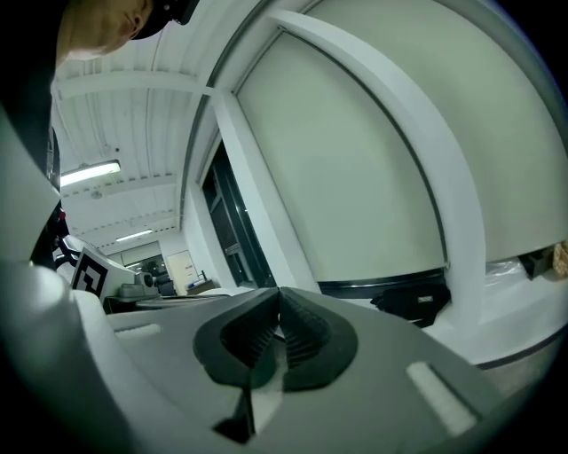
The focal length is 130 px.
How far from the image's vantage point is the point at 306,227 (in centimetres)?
78.8

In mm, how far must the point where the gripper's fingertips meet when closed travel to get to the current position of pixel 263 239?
751

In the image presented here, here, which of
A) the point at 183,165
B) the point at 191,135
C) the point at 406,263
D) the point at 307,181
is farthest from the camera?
the point at 183,165

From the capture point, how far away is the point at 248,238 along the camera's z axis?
153.0 cm

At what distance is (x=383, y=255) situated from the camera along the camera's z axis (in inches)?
20.58

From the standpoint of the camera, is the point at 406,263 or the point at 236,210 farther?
the point at 236,210

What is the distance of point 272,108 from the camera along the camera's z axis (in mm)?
733

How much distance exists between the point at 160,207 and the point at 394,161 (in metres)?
4.199

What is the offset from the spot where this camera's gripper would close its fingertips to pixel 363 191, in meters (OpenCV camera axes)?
(0.347, -0.198, 0.426)

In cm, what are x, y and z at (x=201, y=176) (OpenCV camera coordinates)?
(-131.7, -77.8, 186.3)

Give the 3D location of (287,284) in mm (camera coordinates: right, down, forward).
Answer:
(16, 361, 784)

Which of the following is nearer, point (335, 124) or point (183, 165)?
point (335, 124)

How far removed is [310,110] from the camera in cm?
58.3

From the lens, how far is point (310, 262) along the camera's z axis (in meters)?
0.834

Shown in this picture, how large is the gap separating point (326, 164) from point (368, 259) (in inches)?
19.89

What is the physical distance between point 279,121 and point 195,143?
1358 millimetres

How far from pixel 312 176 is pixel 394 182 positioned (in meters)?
0.389

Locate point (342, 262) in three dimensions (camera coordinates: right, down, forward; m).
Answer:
(0.305, 0.203, 0.680)

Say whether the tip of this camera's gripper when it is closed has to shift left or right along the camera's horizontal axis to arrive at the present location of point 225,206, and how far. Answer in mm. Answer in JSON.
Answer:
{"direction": "left", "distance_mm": 700}

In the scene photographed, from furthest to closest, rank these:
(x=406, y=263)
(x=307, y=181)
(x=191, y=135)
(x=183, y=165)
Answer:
(x=183, y=165) > (x=191, y=135) > (x=307, y=181) > (x=406, y=263)

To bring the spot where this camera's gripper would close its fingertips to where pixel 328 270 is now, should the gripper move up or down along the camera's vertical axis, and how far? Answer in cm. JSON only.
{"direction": "down", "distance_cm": 21.1}

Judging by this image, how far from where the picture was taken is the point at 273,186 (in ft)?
2.861

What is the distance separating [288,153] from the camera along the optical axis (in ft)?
2.446

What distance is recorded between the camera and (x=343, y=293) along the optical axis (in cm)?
84.1

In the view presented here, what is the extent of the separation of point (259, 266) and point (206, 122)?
176.1cm

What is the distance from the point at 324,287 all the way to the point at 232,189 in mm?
1475

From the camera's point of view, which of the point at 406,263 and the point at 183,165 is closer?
the point at 406,263
